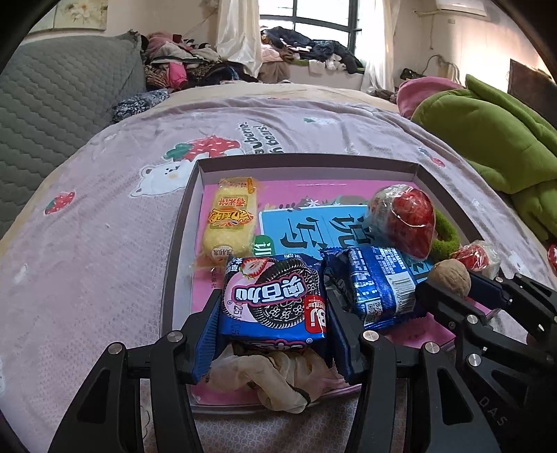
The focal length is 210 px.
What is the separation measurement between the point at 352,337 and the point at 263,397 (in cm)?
5.2

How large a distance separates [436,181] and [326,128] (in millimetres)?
245

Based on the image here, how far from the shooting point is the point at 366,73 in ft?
6.34

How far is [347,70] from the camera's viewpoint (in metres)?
1.90

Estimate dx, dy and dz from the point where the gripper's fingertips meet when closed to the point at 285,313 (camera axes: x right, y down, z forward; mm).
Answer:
(5, -1, -36)

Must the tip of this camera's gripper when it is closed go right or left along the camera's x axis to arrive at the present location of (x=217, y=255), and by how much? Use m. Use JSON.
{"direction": "left", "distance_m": 0.038}

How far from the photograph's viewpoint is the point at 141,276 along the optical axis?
149mm

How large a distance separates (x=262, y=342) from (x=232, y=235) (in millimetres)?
80

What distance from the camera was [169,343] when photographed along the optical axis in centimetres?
6.9

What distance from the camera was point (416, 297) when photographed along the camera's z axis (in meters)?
0.12

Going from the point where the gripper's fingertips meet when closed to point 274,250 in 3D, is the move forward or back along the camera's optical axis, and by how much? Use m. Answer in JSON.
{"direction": "forward", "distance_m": 0.044}

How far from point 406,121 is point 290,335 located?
0.67m

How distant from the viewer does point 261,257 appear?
11.9 cm

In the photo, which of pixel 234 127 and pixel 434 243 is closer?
pixel 434 243

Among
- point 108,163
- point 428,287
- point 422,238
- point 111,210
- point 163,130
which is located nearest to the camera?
point 428,287

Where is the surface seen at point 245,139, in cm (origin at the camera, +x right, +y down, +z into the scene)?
(-4.9, -16.4, 32.5)

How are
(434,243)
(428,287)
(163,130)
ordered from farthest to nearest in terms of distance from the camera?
(163,130) → (434,243) → (428,287)

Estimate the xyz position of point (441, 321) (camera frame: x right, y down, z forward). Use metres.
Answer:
(0.094, 0.047, 0.088)

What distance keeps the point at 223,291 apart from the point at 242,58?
2.17 metres

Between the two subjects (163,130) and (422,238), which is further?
(163,130)

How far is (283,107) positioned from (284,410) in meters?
0.59

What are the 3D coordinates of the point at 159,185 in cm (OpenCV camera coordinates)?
(-14.2, -6.5, 23.2)

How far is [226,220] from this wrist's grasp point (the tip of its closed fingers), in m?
0.07

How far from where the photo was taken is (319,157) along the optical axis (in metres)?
0.23

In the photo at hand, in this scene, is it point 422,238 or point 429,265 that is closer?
point 422,238

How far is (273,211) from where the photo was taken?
20.4 cm

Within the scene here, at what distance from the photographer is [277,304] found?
9.8 cm
